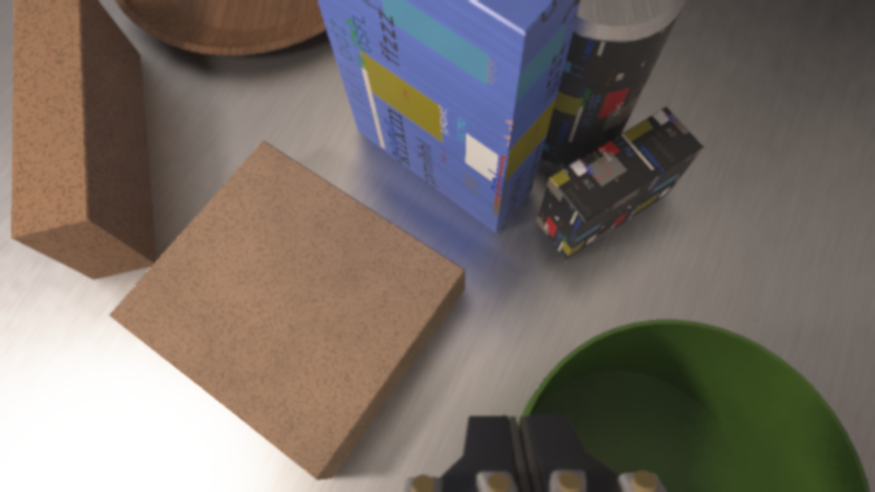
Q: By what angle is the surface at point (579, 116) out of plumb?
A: ~0 deg
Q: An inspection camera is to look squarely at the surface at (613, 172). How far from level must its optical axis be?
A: ~90 deg
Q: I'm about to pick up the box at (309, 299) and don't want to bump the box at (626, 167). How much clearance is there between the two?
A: ~0.057 m
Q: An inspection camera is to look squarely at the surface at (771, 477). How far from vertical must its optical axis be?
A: ~84 deg
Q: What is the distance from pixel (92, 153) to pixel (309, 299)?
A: ~0.133 m
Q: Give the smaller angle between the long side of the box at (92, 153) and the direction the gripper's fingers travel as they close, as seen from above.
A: ~77 deg
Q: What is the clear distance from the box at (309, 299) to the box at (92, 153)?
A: ~0.020 m
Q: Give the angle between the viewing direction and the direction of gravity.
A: ~20 deg
